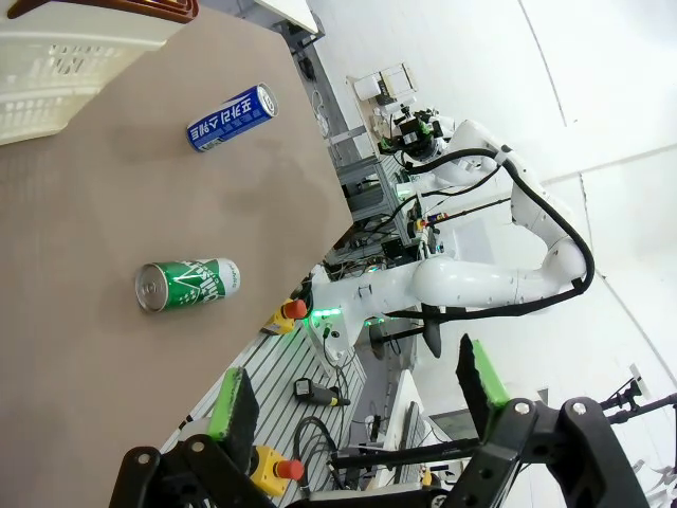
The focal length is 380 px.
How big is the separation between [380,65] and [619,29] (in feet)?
9.27

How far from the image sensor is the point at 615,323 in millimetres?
3084

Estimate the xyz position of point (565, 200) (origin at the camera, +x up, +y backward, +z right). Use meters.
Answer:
(0.696, -3.906, 2.623)

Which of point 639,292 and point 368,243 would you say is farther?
point 639,292

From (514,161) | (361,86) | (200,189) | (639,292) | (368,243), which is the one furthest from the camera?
(639,292)

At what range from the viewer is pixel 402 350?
4.01 metres

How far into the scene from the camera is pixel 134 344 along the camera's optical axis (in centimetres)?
35.4

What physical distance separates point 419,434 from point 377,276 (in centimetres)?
60.1

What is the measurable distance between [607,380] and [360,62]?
4063 mm

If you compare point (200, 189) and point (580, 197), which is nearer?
point (200, 189)

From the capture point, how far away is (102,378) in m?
0.30

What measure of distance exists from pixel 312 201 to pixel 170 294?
1.797ft

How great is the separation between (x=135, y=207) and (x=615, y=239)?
4.98 meters

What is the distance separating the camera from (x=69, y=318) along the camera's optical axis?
0.949 ft

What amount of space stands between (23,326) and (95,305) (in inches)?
3.34

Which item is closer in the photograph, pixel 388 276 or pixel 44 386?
pixel 44 386

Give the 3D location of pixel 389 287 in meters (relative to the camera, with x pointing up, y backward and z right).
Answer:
(-0.066, -0.929, 0.121)

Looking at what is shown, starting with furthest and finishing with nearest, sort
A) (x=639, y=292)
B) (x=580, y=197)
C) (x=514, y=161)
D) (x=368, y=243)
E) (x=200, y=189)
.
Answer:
(x=580, y=197), (x=639, y=292), (x=368, y=243), (x=514, y=161), (x=200, y=189)

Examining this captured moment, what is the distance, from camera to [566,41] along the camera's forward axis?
10.238 feet

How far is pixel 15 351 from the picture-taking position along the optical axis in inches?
9.00

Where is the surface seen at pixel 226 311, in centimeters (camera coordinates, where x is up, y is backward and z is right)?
(-7.0, -50.8, -15.5)

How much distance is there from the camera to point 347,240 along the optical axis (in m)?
3.06

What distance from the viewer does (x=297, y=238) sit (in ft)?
2.50
